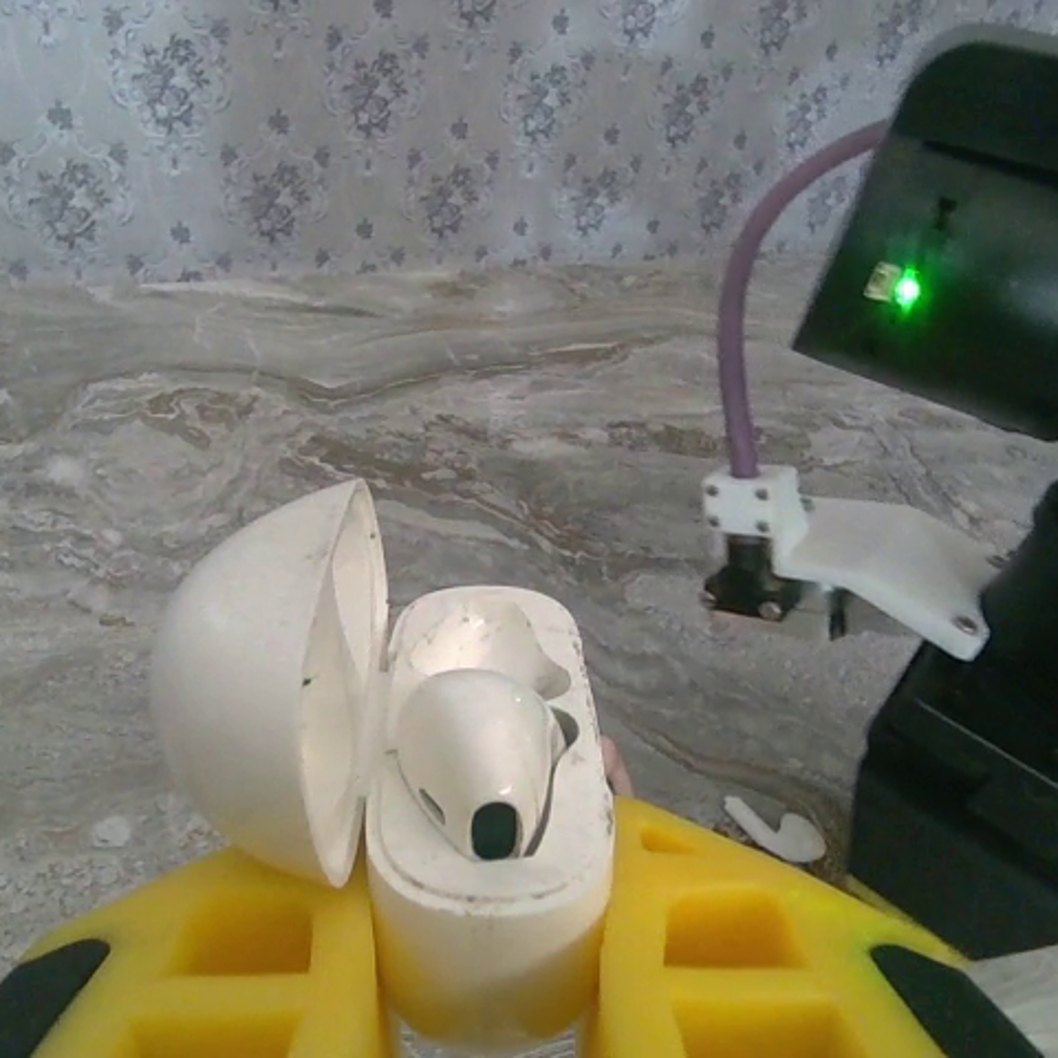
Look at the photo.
(1) Ignore everything else; how wide is the white charging case? [cm]
Solution: 4.5
(2) What distance separates the lid at x=263, y=684 from the white charging case at x=494, y=937? [cm]
Solution: 2.5
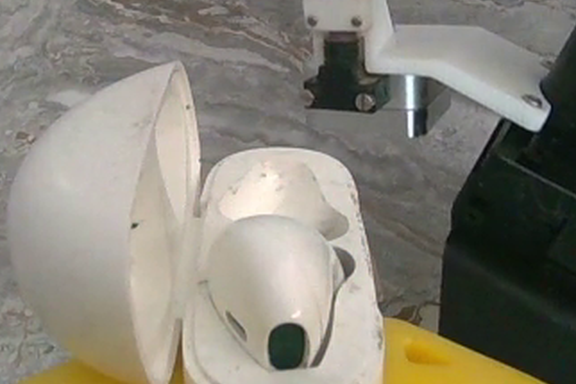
(3) Ignore everything else; how wide is the seated earbud? [cm]
Solution: 1.4
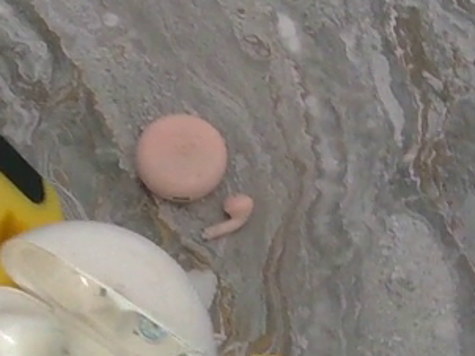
(4) Ignore everything else; how wide is the pink round disc? [cm]
Solution: 4.8
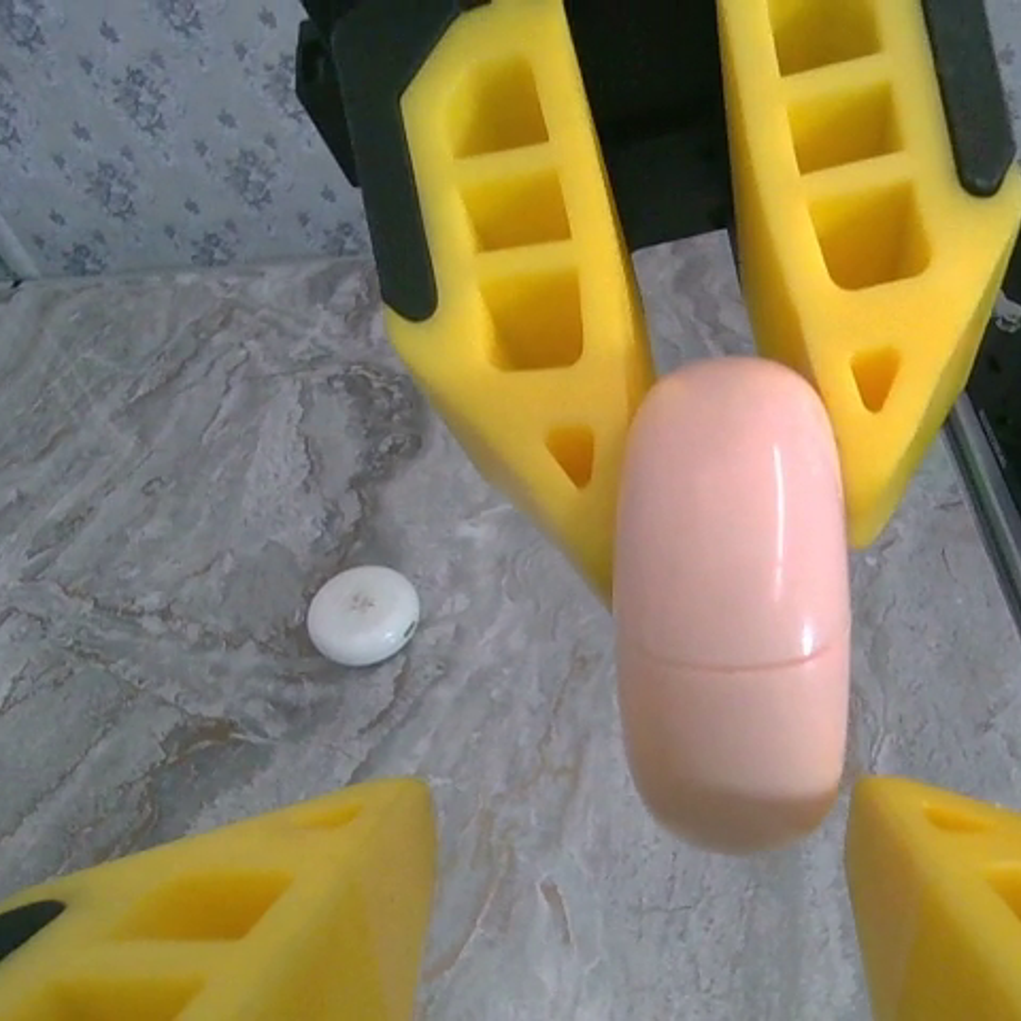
(5) Ignore everything else; how wide is the white round disc? [cm]
Solution: 4.9
